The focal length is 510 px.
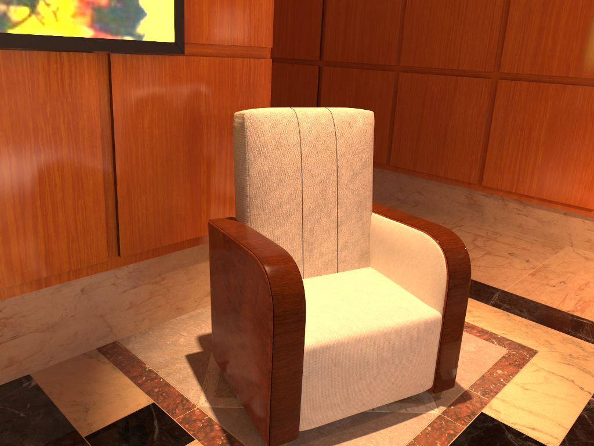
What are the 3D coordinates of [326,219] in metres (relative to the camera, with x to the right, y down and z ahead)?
(0.11, 0.06, 1.88)

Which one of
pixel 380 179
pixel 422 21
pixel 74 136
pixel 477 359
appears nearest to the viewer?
pixel 74 136

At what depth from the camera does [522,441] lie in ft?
5.40

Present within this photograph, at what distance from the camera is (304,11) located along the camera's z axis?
4619 mm

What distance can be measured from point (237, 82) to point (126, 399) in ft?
4.26

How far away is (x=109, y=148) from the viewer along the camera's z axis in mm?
1858

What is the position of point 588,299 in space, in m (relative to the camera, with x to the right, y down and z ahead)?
(1.51, 0.51, 2.67)

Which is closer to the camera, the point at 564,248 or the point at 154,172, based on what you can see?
the point at 154,172

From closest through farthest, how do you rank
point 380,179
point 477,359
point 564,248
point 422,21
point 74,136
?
point 74,136
point 477,359
point 564,248
point 422,21
point 380,179

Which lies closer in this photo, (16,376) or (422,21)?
(16,376)

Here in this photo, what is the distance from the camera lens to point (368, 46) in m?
4.22

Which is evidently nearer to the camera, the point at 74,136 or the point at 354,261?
the point at 74,136

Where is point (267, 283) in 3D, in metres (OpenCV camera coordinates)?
(-0.08, 0.22, 1.39)

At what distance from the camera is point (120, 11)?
1688 mm

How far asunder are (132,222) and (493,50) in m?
2.75

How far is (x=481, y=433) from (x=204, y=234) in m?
1.31

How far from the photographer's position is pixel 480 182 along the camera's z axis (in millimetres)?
3773

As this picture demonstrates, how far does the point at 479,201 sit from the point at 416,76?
3.50 ft

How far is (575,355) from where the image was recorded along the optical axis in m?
2.15

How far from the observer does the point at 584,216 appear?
3.35m

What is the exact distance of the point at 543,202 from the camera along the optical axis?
3.49m

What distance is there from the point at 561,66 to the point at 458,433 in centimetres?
253

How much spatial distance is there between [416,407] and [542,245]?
209 cm
